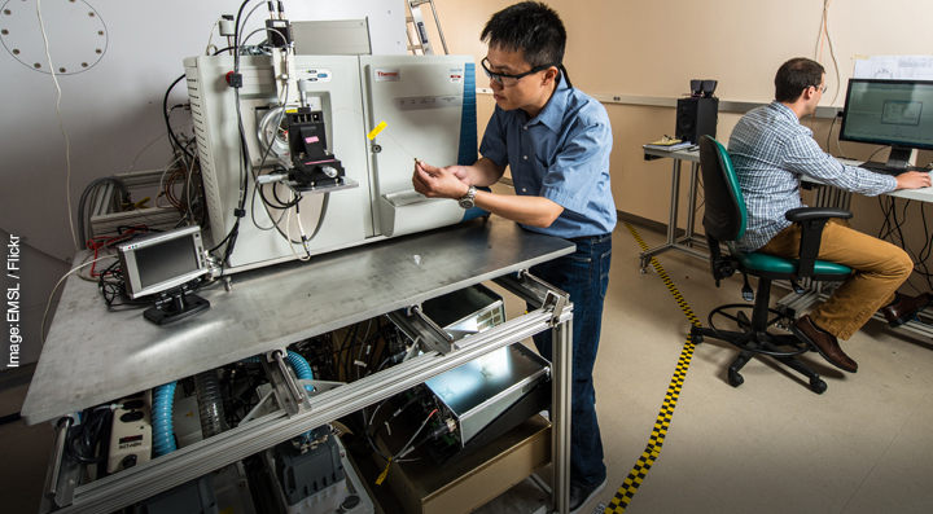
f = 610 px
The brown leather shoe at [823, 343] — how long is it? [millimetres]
roughly 289 millimetres
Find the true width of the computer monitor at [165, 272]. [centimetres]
roughly 17.5 centimetres
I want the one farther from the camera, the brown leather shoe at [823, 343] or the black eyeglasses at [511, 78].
the brown leather shoe
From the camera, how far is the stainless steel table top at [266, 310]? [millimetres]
roughly 1238 millimetres
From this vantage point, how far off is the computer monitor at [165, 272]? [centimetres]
roughly 119.0 centimetres
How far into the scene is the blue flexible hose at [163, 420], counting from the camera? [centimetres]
roughly 112.7 centimetres
